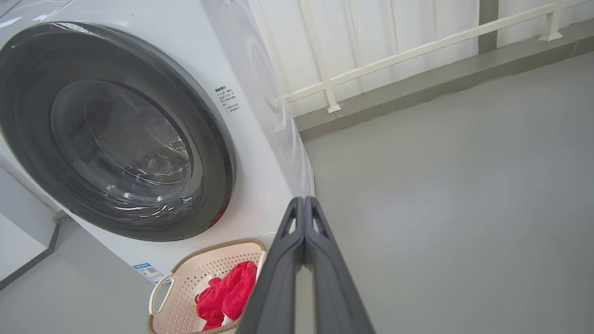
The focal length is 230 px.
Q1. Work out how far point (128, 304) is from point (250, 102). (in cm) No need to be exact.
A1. 87 centimeters

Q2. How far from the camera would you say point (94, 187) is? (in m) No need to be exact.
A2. 0.55 meters

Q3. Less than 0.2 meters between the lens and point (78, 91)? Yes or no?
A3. no

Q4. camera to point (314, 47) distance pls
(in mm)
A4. 1160 millimeters

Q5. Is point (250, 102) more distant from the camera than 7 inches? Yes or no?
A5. yes

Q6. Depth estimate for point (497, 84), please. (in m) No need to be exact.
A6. 1.06 meters

